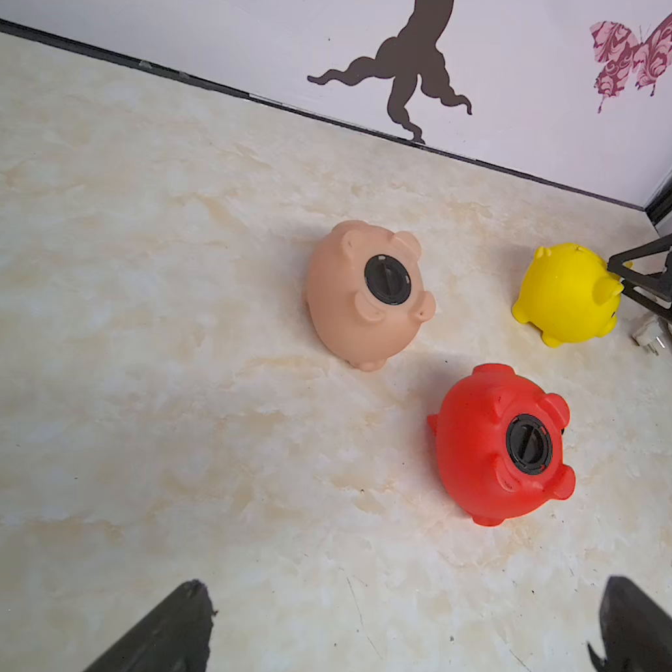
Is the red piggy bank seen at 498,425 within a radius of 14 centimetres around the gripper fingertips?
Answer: no
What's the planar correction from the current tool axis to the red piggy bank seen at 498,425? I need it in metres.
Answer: right by 0.073 metres, down by 0.102 metres
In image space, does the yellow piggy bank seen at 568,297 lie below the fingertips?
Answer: no
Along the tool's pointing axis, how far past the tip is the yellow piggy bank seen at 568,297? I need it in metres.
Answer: 0.392 metres
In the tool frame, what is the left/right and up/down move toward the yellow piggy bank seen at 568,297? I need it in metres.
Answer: right by 0.183 metres, down by 0.072 metres
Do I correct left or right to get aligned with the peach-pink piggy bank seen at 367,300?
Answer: left
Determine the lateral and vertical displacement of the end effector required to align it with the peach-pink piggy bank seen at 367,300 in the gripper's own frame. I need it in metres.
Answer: left by 0.025 metres, down by 0.029 metres
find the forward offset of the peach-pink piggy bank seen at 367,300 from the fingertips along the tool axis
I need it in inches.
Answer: 10.4 inches
